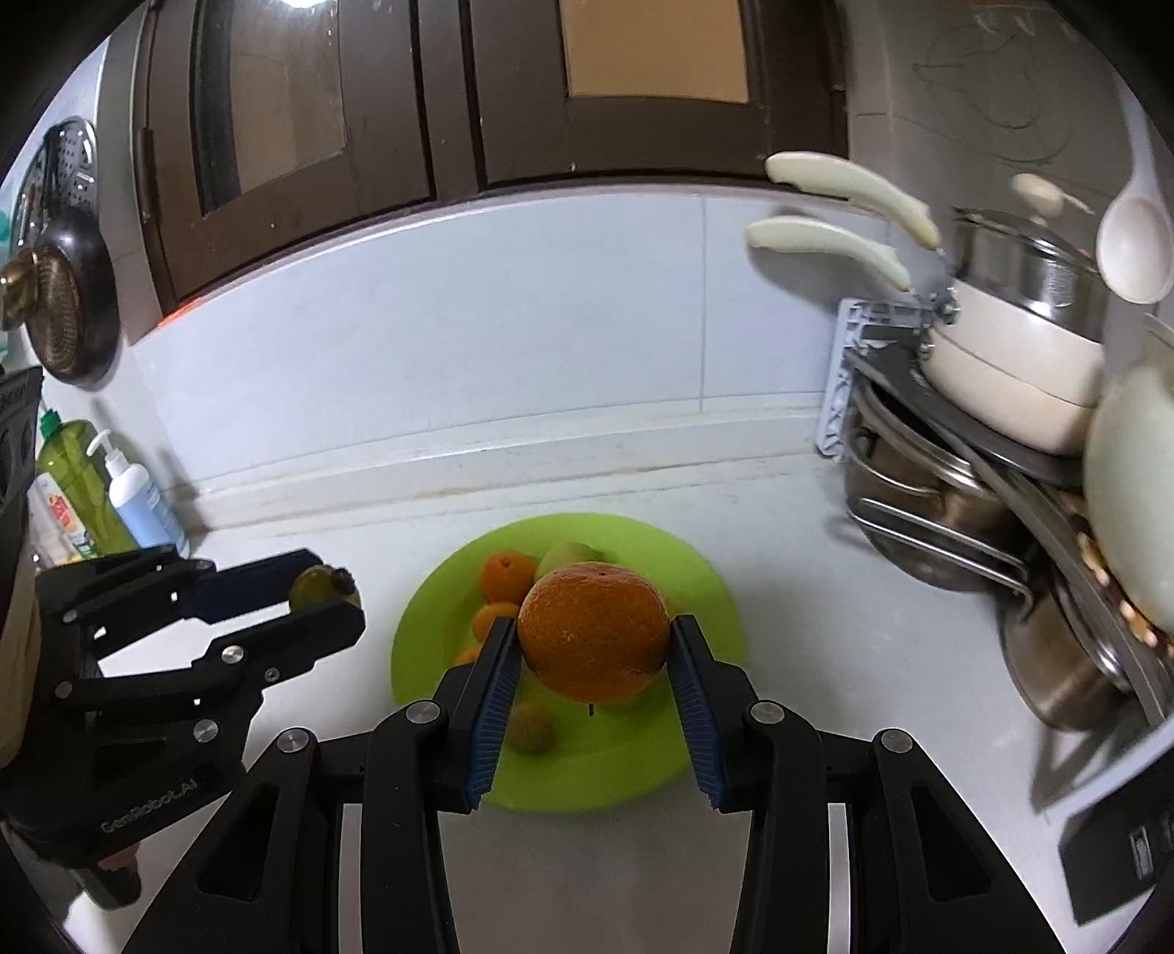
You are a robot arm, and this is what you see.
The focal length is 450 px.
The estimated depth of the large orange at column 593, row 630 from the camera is 0.106m.
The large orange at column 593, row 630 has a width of 0.040m.
